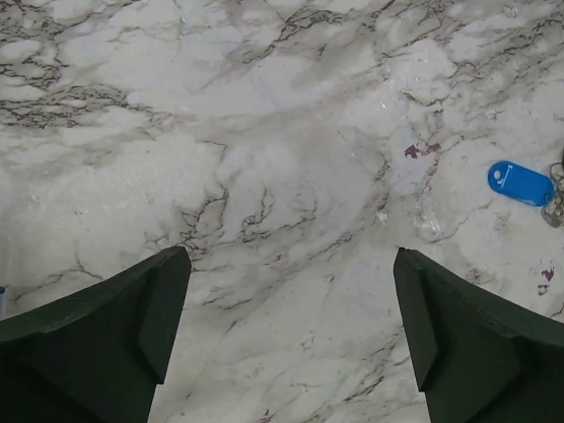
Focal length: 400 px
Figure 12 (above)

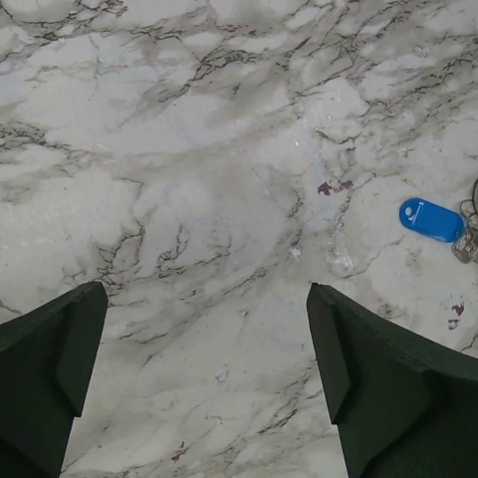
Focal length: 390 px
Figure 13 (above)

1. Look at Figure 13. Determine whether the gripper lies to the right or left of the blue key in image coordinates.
left
